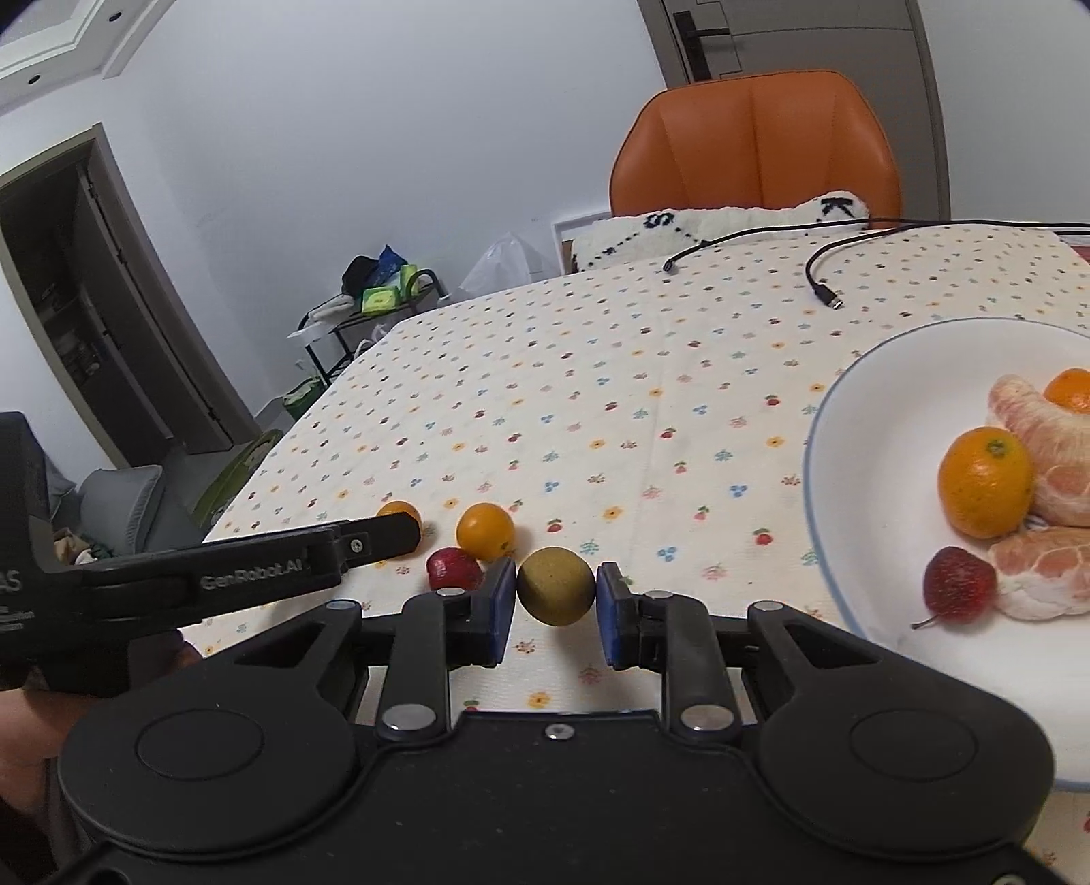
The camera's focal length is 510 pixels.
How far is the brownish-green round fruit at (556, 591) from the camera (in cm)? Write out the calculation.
Actual size ≈ 2.1 cm
Edge pixels: (556, 546), (556, 626)
Size in pixels = 626 − 546 = 80 px
Depth = focal length × actual size ÷ size in pixels = 510 × 2.1 ÷ 80 = 13.4 cm
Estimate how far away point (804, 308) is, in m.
0.30
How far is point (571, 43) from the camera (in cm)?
119.6
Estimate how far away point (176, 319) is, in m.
2.00
